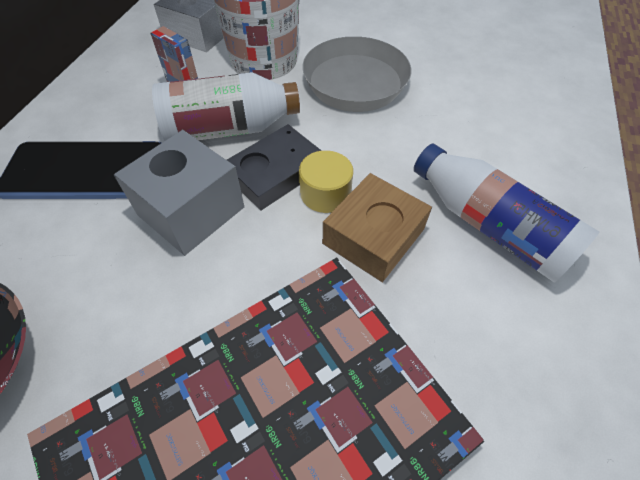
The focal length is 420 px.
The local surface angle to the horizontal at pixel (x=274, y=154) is 1°.
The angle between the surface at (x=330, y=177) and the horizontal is 0°.
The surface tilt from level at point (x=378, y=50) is 65°.
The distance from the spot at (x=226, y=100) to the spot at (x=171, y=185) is 11.0 centimetres.
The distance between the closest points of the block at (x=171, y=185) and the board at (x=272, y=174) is 0.8 centimetres.
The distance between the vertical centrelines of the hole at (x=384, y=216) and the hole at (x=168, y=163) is 17.6 centimetres.
